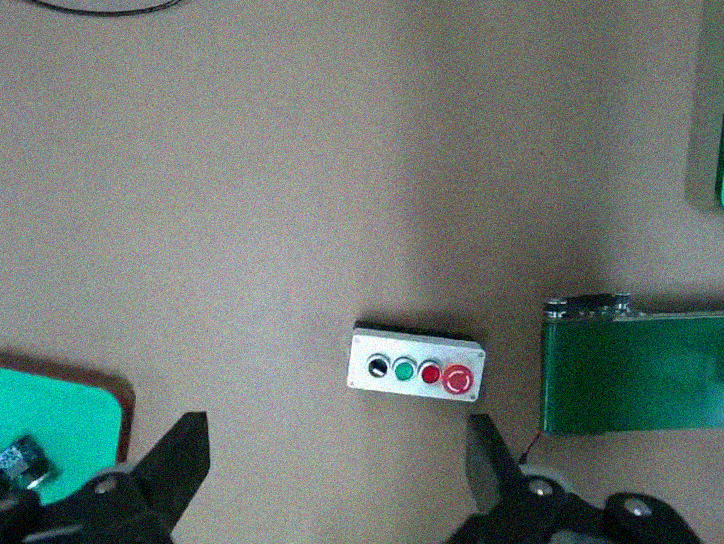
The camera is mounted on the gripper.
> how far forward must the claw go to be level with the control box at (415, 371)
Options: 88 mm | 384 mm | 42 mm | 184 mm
384 mm
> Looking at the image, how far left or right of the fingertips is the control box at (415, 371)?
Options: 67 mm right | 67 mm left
67 mm right
